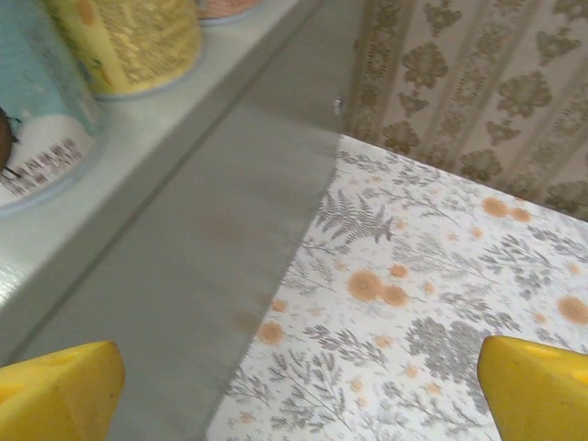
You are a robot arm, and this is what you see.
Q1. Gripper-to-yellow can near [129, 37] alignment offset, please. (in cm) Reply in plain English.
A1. About 6.8 cm to the left and 7.8 cm up.

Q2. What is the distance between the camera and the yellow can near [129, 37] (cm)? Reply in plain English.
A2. It's 14.2 cm away.

